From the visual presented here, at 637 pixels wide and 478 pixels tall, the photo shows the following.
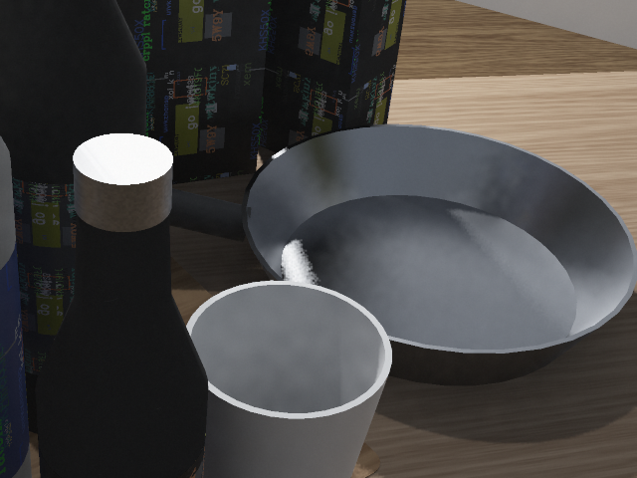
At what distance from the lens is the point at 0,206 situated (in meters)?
0.402

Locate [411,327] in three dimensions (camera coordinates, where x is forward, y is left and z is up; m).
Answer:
(0.645, -0.055, -0.052)

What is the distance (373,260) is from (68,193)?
270 millimetres

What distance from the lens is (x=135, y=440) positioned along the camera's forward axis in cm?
36.4

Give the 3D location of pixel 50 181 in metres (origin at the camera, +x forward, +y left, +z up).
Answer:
(0.464, 0.113, 0.024)

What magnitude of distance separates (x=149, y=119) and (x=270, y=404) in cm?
25.7

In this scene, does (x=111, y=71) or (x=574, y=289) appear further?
(x=574, y=289)

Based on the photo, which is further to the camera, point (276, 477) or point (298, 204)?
point (298, 204)

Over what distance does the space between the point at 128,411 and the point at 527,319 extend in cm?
35.6

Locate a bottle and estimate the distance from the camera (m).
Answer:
[122,331], 0.353 m

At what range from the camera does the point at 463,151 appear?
2.494ft

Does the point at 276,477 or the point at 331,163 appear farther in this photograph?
the point at 331,163

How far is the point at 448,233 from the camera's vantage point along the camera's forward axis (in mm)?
730

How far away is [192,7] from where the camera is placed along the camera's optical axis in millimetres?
680

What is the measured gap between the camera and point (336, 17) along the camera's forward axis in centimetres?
71.8

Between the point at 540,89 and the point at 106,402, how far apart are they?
654 millimetres

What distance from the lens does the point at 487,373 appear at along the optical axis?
0.598 m

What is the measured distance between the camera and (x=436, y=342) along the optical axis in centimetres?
63.6
